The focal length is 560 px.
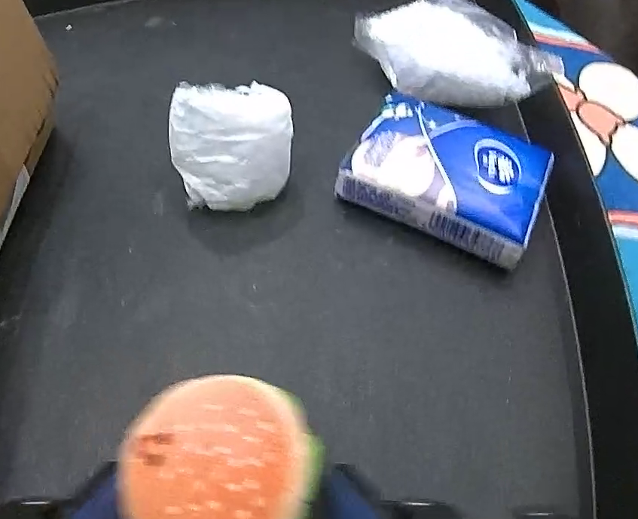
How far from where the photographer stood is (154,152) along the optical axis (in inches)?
9.15

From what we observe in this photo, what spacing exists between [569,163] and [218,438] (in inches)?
6.46

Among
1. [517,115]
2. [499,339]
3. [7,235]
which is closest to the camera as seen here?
[499,339]

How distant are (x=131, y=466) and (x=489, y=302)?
5.21 inches

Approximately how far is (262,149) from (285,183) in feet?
0.094

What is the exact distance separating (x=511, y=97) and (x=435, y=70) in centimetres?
3.5

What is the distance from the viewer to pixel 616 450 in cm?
15.1

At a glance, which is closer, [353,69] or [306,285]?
[306,285]

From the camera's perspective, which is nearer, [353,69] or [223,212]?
[223,212]

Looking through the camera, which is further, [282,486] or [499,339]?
[499,339]

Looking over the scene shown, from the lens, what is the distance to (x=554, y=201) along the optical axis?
0.695 feet

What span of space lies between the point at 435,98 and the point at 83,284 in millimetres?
163

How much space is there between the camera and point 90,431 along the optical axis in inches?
6.34

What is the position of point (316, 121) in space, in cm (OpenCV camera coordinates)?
(0.0, -6.0, 24.1)

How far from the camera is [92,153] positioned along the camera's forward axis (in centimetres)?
23.4

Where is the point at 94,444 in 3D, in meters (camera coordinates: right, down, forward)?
(-0.070, 0.057, 0.159)

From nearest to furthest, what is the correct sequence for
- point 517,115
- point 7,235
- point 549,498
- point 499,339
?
point 549,498
point 499,339
point 7,235
point 517,115

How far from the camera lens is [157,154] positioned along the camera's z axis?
23.2cm

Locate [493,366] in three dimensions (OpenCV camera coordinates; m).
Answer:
(0.059, 0.034, 0.179)

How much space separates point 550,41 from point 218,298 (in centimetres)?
24.2

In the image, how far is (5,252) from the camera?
0.203 meters

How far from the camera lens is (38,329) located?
0.183 metres

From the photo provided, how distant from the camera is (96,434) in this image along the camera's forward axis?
16.1 centimetres
